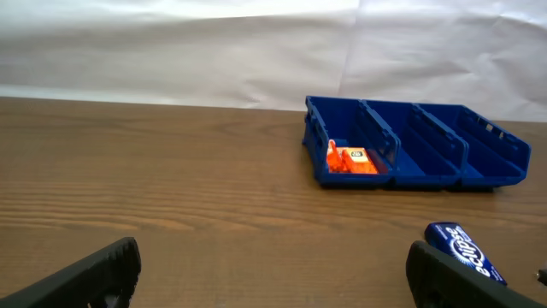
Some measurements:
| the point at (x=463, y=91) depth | 0.615 meters. |
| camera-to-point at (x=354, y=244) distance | 0.315 meters. |
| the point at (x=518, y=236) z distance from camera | 0.345 meters. |
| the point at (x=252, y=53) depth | 0.549 meters. |
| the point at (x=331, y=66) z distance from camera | 0.567 meters. |
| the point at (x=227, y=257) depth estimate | 0.289 meters. |
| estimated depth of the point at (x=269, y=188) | 0.388 meters. |
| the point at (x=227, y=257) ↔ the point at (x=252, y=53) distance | 0.403 meters. |
